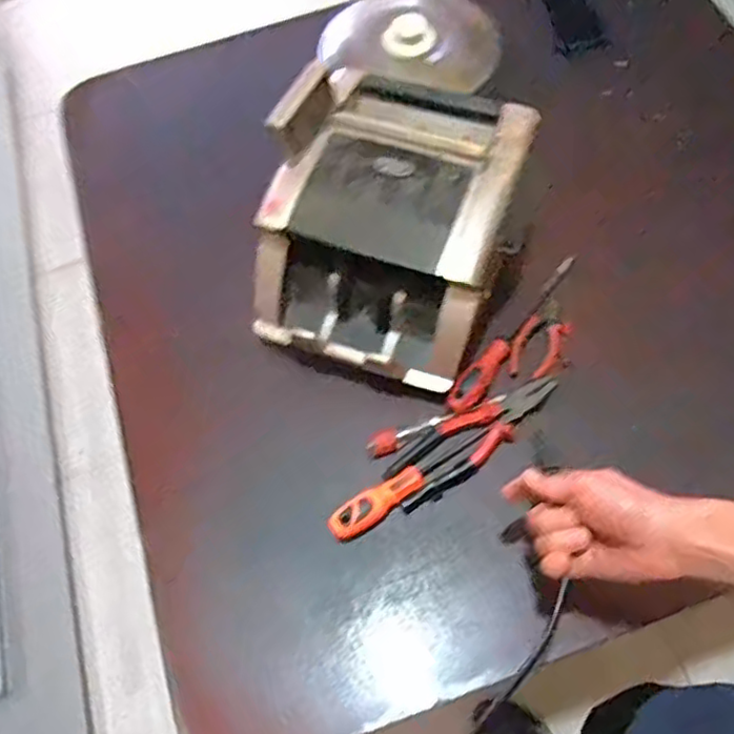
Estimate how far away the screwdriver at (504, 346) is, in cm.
77.6
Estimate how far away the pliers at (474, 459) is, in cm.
74.7
